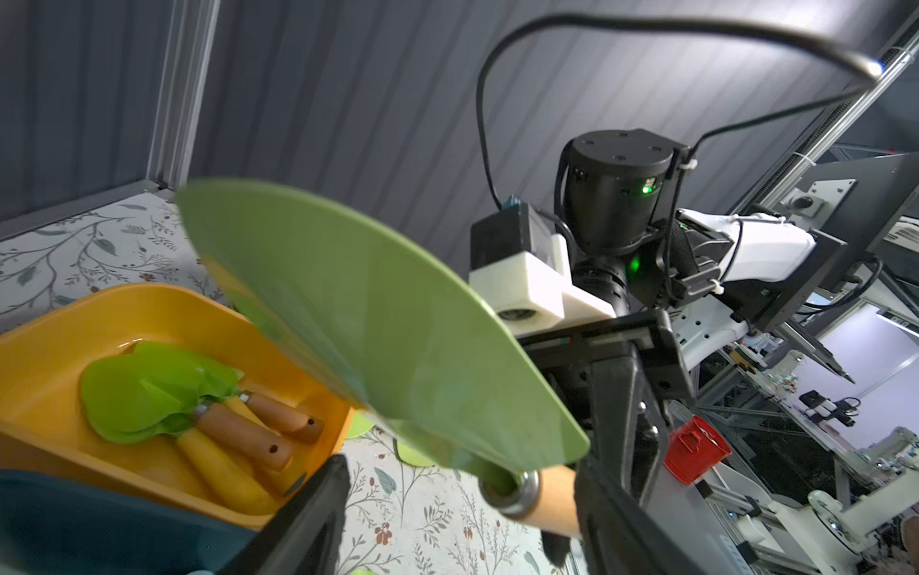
1. How big is the sideways gap from the hand to the yellow box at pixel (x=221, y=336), and which way? Answer in a sentence.
The arm's lateral step to align the jaws with the yellow box is 25.9 cm left.
2. How far from the camera would you say the yellow box is? Answer in a sentence.
The yellow box is at a depth of 35.1 cm.
